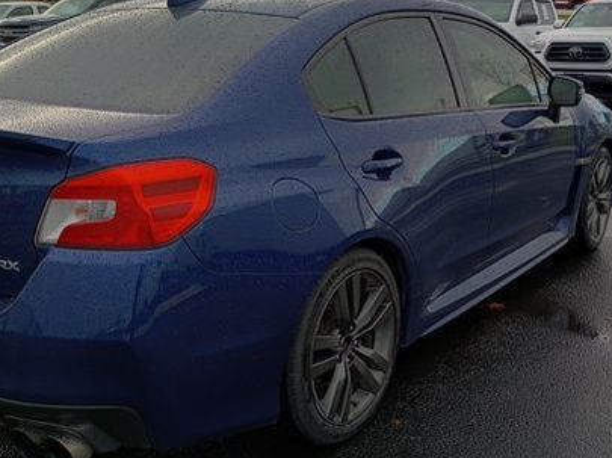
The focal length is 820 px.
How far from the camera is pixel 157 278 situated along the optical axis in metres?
2.37

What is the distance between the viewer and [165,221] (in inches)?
95.1

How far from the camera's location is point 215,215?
2492 mm

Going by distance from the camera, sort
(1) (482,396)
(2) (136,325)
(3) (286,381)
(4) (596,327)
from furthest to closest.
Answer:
(4) (596,327) > (1) (482,396) > (3) (286,381) > (2) (136,325)

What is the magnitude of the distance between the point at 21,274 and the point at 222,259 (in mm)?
574

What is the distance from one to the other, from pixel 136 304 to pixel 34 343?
318 mm

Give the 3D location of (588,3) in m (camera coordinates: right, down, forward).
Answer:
(5.05, -4.03, 14.40)

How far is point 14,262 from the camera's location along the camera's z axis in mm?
2458

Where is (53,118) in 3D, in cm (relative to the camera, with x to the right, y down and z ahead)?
(-80, -35, 266)

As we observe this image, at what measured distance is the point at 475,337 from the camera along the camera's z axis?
13.7 ft

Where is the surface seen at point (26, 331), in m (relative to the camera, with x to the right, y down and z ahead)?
(-0.79, 0.29, 2.39)

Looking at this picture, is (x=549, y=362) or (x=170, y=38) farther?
(x=549, y=362)

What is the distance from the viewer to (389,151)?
3165 mm

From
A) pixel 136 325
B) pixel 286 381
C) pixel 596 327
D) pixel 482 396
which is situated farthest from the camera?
pixel 596 327

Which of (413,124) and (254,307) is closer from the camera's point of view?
(254,307)

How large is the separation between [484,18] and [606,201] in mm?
1948

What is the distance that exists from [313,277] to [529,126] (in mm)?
1952

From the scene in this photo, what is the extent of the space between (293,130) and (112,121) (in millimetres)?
600

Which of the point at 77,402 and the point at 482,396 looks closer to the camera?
the point at 77,402

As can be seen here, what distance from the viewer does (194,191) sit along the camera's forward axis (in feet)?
8.15

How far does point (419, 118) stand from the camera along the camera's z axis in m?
3.42

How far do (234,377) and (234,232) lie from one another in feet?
1.55

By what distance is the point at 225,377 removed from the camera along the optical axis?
8.57ft
